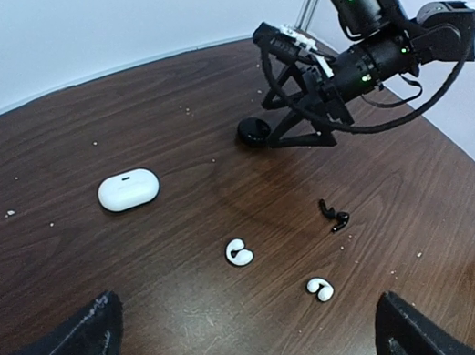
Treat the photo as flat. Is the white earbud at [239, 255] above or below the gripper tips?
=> above
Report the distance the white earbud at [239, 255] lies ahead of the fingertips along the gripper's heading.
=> about 16.6 centimetres
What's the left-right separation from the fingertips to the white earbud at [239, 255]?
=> left 1.0 centimetres
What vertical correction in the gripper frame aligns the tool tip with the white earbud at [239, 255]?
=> down 12.7 centimetres
